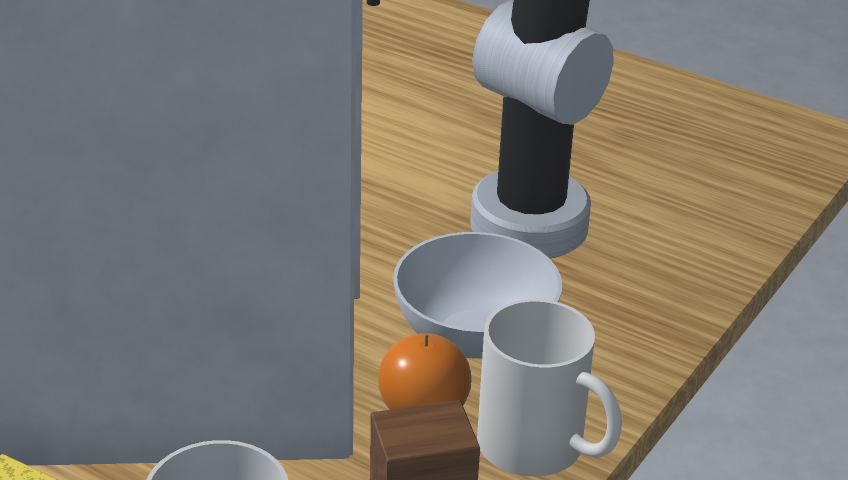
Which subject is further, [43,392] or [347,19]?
[43,392]

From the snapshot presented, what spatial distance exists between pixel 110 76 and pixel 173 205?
0.10 metres

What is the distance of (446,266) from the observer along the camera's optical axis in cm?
129.7

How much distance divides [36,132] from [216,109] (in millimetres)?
111

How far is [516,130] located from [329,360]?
0.31m

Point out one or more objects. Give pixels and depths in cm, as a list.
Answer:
- mug (538, 397): 109.6 cm

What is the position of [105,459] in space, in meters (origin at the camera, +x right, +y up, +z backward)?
(-0.226, -0.156, -1.133)

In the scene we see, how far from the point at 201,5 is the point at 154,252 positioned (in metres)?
0.18

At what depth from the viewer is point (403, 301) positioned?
121.5 cm

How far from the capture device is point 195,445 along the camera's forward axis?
3.318ft

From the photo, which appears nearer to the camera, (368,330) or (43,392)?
(43,392)

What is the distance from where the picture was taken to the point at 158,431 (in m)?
1.12

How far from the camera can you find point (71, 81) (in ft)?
3.15

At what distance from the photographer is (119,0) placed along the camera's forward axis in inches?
36.65

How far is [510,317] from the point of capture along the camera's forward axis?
114.3 centimetres

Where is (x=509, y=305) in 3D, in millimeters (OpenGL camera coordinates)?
(61, -47, -1137)

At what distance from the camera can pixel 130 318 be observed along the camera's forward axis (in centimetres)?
106.3

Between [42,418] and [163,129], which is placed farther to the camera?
[42,418]
